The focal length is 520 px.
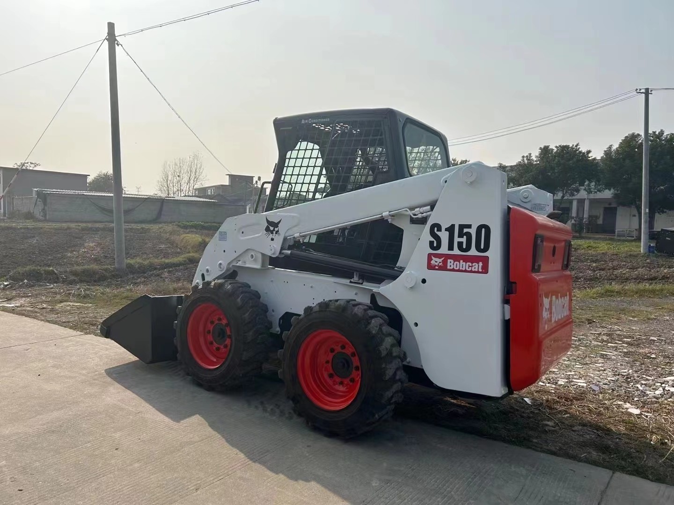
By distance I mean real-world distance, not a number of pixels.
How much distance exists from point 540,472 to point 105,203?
29098mm

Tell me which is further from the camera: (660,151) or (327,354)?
(660,151)

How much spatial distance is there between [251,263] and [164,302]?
1165mm

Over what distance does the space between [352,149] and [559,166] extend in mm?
34648

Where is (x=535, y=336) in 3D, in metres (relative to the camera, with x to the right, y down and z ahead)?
(1.31, 0.55, 3.43)

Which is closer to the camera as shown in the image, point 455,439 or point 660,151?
point 455,439

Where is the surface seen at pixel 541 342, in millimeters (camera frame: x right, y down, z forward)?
(1373, 606, 3496)

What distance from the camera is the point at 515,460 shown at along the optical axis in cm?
368

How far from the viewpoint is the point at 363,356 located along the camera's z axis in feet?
12.3

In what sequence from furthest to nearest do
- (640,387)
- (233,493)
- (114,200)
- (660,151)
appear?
1. (660,151)
2. (114,200)
3. (640,387)
4. (233,493)

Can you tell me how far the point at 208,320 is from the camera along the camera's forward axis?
16.6ft

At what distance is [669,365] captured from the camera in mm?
5934

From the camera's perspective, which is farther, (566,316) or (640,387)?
(640,387)

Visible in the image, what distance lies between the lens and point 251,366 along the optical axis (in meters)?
4.63

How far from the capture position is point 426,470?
350cm

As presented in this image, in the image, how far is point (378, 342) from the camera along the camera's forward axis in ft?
12.1

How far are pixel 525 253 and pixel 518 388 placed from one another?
3.06 feet

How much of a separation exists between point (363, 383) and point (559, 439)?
5.36 ft

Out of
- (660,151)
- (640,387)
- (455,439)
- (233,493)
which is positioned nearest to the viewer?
(233,493)

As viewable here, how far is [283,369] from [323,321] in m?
0.58

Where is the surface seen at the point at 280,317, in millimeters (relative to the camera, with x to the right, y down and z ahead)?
(-526, 608, 4848)

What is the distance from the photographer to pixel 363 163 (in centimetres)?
475

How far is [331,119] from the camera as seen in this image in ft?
16.1
